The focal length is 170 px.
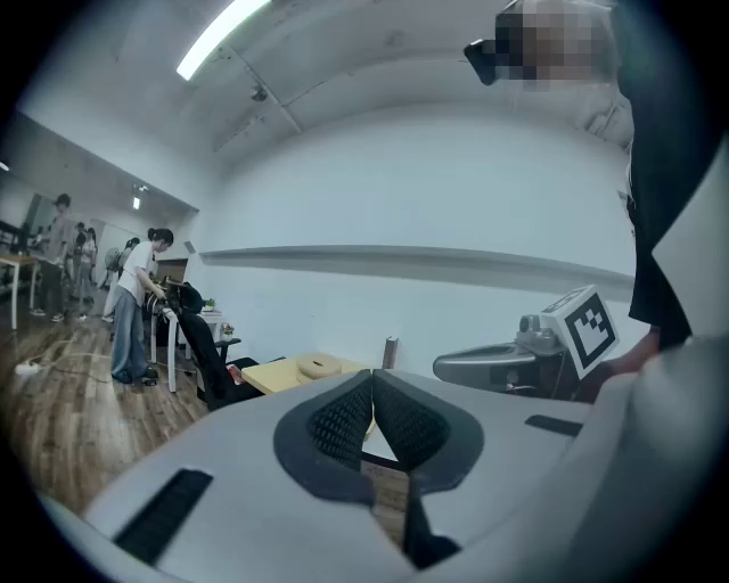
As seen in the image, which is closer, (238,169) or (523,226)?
(523,226)

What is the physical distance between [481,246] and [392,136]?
1.149 m

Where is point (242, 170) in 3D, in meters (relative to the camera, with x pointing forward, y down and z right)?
(1.872, -1.737, -1.819)

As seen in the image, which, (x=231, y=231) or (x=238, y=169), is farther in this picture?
(x=238, y=169)

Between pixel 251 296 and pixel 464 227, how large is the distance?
1.829 metres

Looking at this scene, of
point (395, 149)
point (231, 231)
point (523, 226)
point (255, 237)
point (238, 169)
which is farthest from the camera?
point (238, 169)

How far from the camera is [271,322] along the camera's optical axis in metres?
1.350

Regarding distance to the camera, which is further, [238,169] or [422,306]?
[238,169]

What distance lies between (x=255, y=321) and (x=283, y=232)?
84.6cm

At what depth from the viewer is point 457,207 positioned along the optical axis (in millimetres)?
879

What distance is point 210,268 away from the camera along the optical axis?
74.20 inches

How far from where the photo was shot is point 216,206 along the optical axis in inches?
75.12

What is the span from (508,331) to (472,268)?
1.439 ft

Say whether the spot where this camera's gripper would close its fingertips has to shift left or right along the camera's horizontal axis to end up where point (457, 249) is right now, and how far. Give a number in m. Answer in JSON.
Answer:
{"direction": "right", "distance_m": 0.479}

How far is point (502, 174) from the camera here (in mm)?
807

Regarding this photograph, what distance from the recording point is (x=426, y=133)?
1.029m

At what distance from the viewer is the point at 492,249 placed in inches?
30.68

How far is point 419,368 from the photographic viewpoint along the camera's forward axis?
0.951 m

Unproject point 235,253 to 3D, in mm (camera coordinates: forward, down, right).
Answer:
(1613, -402, -1462)

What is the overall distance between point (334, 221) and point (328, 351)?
0.904 m

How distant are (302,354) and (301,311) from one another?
13.03 inches

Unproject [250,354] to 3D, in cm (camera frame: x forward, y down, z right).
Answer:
(138.2, 61.5, -110.4)

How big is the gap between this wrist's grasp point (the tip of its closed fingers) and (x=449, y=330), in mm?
969

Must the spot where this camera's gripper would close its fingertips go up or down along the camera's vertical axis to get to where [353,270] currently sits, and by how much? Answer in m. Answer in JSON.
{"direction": "up", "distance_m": 0.187}

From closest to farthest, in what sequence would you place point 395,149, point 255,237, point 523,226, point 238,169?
point 523,226, point 395,149, point 255,237, point 238,169

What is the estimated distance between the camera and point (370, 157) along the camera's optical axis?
1.142m

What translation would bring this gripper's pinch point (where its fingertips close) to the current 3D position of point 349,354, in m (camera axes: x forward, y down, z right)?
(0.991, 0.382, -0.129)
